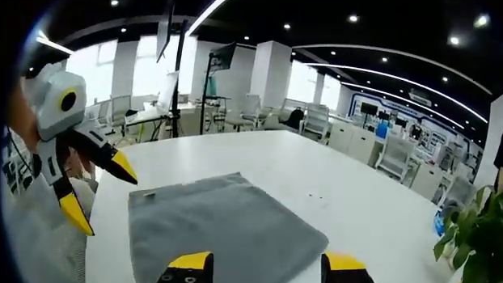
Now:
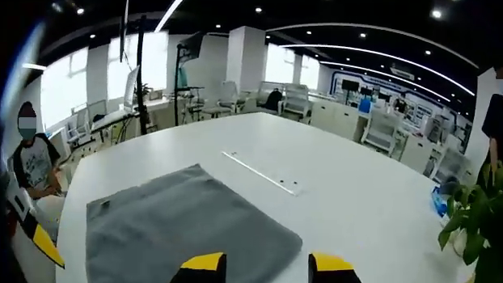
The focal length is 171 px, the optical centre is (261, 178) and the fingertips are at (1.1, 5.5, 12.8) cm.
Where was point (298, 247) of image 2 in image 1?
[324, 245]
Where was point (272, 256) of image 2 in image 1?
[304, 251]
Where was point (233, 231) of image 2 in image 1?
[274, 230]
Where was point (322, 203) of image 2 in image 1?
[342, 215]
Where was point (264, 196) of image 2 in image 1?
[297, 206]
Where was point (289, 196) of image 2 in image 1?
[317, 207]
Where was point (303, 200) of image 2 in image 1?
[328, 212]
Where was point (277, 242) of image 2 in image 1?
[309, 242]
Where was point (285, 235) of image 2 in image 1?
[316, 236]
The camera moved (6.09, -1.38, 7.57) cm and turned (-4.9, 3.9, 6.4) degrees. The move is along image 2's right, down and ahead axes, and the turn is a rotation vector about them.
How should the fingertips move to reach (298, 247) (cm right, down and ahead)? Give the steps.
In image 1: (324, 245)
Lens distortion: too large to triangulate
Estimated depth: about 25.5 cm
Right of the camera: about 5.8 cm
Down from the camera: about 11.1 cm
Offset = (right, down, depth) - fingertips = (5.8, 11.1, 25.5) - (1.1, 5.5, 12.8) = (4.7, 5.6, 12.7) cm
If I closed now, would that point be between the fingertips? no
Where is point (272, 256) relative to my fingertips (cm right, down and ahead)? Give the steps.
In image 1: (304, 251)
Lens distortion: small
Without the rotation = (304, 251) rotated by (4.9, -3.9, -6.4) degrees = (297, 229)
Parallax in y = 229 - 256 = -27 px
Pixels from centre = 229 - 178 = 51 px
Depth = (focal length * move down - pixels from centre * move ahead) / parallax = (171 * (-1.38) - 51 * 7.57) / (-27) = (-235.98 - 386.07) / (-27) = -622.05 / (-27) = 23.0 cm
Right of the camera: about 1.5 cm
Down from the camera: about 11.4 cm
Offset = (right, down, depth) - fingertips = (1.5, 11.4, 23.0) - (1.1, 5.5, 12.8) = (0.4, 5.9, 10.2) cm
If I closed now, would that point be between the fingertips? no
